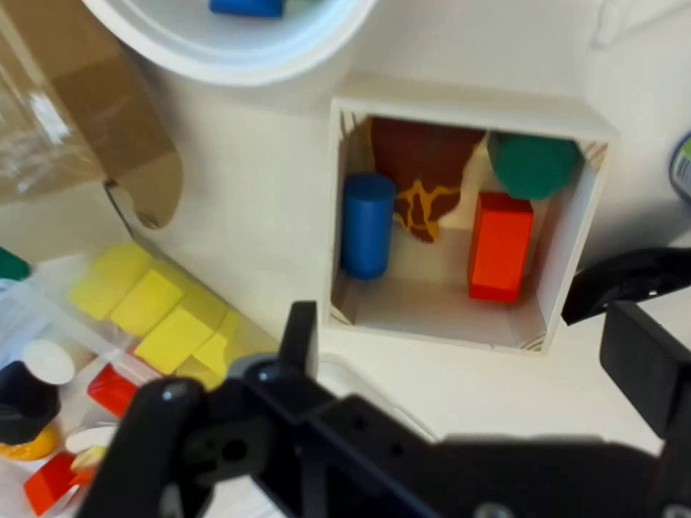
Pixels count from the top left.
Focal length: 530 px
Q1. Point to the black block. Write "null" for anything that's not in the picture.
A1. (15, 403)

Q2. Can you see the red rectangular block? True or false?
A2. true

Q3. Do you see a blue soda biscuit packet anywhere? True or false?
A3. false

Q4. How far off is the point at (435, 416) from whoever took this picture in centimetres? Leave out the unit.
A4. 41.0

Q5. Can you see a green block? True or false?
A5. true

